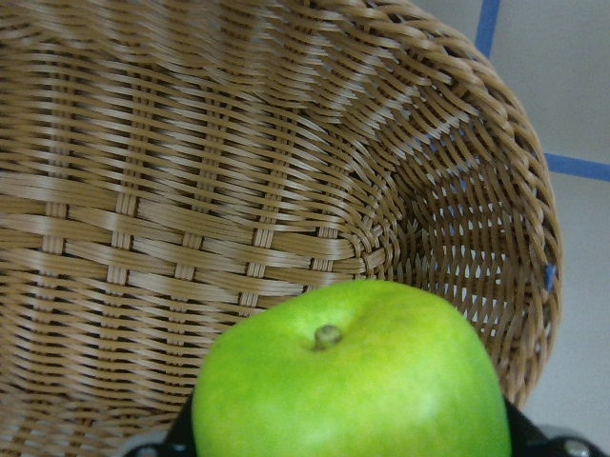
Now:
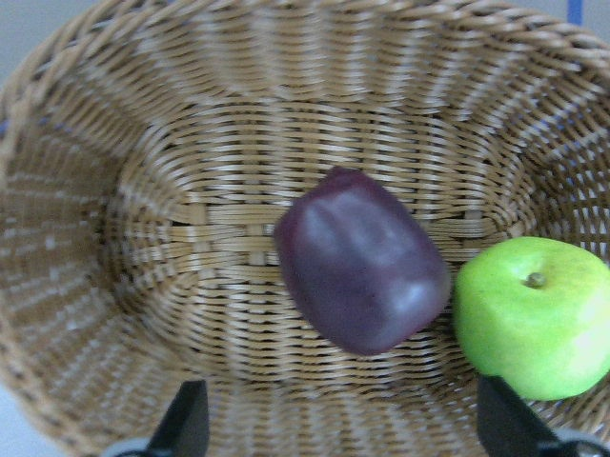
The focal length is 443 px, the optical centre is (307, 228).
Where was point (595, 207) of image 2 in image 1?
[462, 246]
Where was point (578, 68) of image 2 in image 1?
[447, 79]
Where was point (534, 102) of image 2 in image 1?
[405, 114]
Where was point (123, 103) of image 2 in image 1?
out of view
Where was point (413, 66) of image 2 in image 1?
[264, 44]
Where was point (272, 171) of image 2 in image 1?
[86, 142]
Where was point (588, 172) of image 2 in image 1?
[459, 206]
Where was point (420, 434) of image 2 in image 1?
out of view
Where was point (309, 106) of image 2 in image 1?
[147, 72]
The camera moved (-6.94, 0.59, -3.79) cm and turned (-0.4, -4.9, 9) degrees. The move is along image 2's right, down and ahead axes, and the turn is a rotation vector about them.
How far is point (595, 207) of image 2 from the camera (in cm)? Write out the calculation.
In image 1: (462, 246)
Lens distortion: small
Without the rotation = (462, 246) rotated by (0.4, 4.9, -9) degrees = (506, 215)
Parallax in x = 506 − 595 = -89 px
Pixels from centre = 506 − 307 = 199 px
Depth = (focal length × move right − pixels from centre × move ahead) ÷ parallax = (443 × (-6.94) − 199 × (-3.79)) ÷ (-89) = (-3074.42 − (-754.21)) ÷ (-89) = -2320.21 ÷ (-89) = 26.1 cm
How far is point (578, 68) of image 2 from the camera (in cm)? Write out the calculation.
In image 1: (447, 79)
Lens distortion: small
Without the rotation = (447, 79) rotated by (0.4, 4.9, -9) degrees = (464, 47)
Parallax in x = 464 − 578 = -114 px
Pixels from centre = 464 − 307 = 157 px
Depth = (focal length × move right − pixels from centre × move ahead) ÷ parallax = (443 × (-6.94) − 157 × (-3.79)) ÷ (-114) = (-3074.42 − (-595.03)) ÷ (-114) = -2479.39 ÷ (-114) = 21.7 cm
